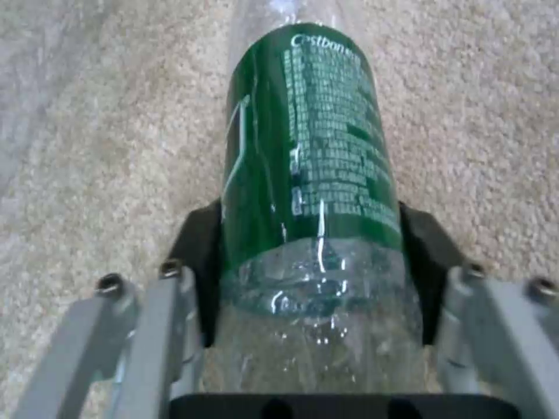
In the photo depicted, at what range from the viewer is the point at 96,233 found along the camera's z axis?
138 millimetres

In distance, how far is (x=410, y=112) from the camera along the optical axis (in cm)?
14.5

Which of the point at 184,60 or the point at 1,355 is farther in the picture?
the point at 184,60

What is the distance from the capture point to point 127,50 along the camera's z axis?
172 millimetres

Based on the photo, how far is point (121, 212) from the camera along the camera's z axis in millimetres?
140

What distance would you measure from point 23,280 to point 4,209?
35 millimetres

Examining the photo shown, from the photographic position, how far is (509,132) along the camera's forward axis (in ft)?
0.451

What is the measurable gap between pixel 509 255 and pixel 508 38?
9.6cm

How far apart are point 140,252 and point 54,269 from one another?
0.043m

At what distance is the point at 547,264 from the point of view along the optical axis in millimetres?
118

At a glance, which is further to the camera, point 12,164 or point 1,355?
point 12,164

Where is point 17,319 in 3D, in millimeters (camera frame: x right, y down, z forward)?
(-120, 37, 128)

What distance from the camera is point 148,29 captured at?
0.177 m

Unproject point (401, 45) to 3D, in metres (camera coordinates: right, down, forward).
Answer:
(0.069, -0.071, 0.159)

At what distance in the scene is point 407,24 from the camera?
0.163m

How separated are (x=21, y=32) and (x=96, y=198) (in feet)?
0.392
